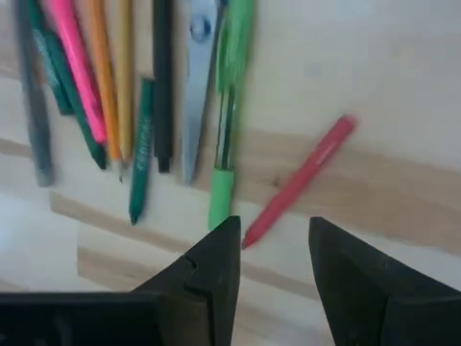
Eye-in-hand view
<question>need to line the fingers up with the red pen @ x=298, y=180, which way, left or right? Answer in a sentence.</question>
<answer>To bring the tool in line with the red pen @ x=298, y=180, nudge it right.</answer>
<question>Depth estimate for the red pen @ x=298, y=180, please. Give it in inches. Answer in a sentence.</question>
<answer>The red pen @ x=298, y=180 appears at a camera distance of 6.0 in.</answer>
